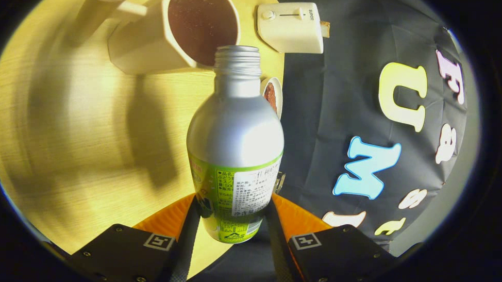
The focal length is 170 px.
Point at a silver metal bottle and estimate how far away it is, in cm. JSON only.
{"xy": [235, 133], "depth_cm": 8.2}
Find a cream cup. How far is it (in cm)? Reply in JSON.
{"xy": [180, 30], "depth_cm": 17.2}
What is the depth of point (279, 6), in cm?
30.8
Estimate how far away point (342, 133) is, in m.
0.604
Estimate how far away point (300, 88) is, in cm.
66.6
